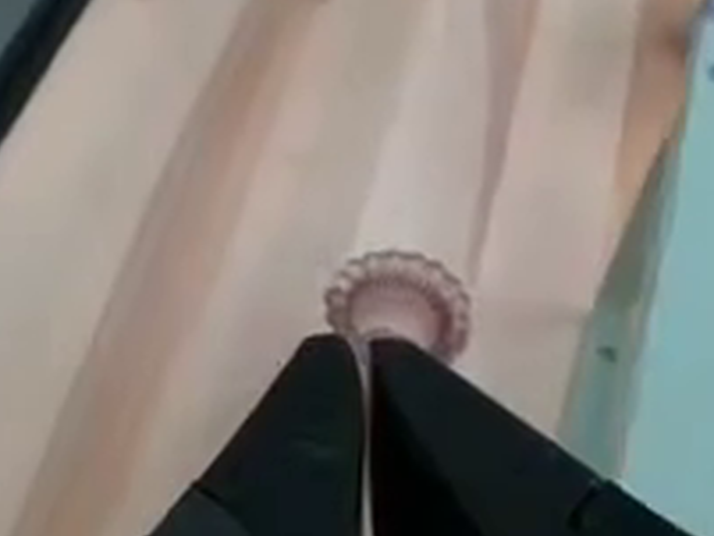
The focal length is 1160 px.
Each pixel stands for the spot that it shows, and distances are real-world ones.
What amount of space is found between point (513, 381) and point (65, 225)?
0.17 meters

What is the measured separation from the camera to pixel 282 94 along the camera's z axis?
1.552 ft

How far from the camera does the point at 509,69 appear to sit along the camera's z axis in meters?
0.50

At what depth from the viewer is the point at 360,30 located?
503 mm

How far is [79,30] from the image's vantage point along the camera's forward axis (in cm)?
48.0

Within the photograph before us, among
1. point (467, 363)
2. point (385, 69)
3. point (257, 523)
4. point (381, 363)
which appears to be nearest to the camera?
point (257, 523)

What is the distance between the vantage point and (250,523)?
70 millimetres

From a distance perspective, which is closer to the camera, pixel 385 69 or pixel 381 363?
pixel 381 363

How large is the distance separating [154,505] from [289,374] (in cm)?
27.9

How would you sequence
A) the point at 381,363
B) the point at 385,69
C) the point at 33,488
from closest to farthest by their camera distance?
the point at 381,363, the point at 33,488, the point at 385,69

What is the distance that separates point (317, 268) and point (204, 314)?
0.05 meters

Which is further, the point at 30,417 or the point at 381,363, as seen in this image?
the point at 30,417

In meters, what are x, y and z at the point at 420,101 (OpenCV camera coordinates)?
(0.025, -0.070, 0.482)

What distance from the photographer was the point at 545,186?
463mm

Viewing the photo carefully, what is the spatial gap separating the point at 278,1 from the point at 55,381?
21.2 centimetres

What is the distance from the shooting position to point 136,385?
384 mm

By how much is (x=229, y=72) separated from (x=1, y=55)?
0.10m

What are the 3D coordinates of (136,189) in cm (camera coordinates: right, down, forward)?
(-8.4, -3.0, 43.3)

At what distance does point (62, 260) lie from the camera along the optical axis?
0.41m

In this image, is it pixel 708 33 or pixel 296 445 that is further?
pixel 708 33

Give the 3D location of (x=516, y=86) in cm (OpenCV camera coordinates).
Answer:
(6.7, -7.7, 49.5)

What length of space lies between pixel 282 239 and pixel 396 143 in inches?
2.70

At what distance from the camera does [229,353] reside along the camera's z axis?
39.6cm
